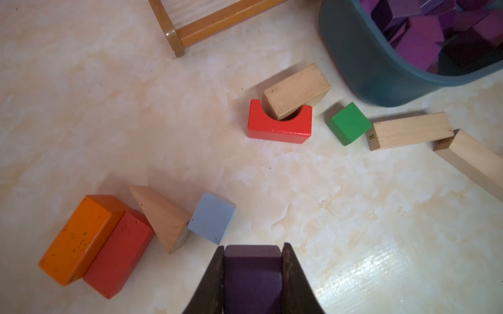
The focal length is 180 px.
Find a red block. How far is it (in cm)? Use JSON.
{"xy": [116, 261], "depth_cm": 14.9}
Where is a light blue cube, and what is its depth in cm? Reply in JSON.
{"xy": [212, 217], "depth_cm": 14.2}
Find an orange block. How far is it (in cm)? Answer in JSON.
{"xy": [70, 254], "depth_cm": 13.9}
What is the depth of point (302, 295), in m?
0.062
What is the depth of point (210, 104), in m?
0.195
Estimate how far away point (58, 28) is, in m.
0.216
